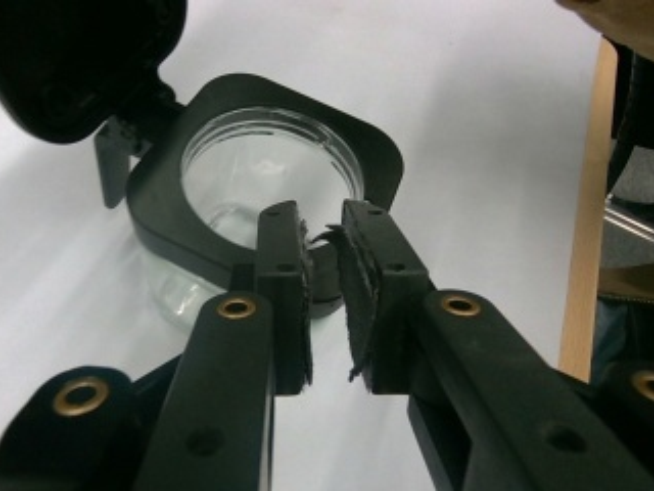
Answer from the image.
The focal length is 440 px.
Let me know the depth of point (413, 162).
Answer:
26.9 centimeters or so.
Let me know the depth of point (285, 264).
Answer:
8.7 centimeters or so.
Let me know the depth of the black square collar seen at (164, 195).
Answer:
12.2 centimeters or so.
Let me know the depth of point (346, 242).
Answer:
10.4 centimeters or so.
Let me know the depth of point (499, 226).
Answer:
25.8 centimeters or so.
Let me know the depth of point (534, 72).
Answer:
34.7 centimeters or so.
